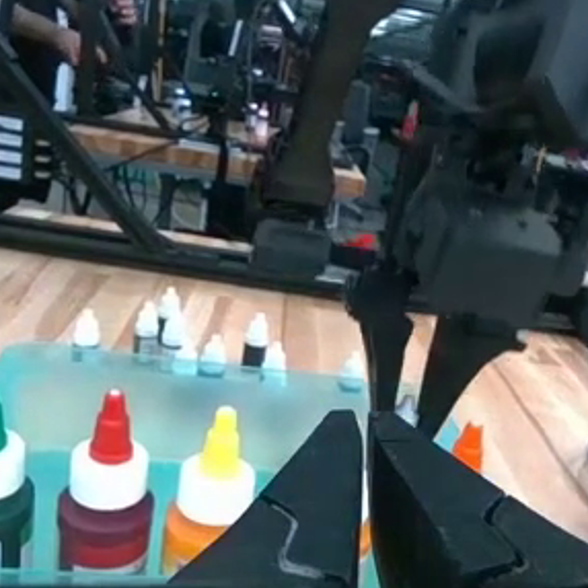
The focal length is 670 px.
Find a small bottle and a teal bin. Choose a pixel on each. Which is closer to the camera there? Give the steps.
Small bottle: pixel (216, 480), depth ≈ 23.5 cm
Teal bin: pixel (56, 379), depth ≈ 37.9 cm
Compare the depths: 23.5 < 37.9
Closer: small bottle
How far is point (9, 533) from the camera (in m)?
0.233
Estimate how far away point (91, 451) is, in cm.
23.6
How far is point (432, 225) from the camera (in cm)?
26.8
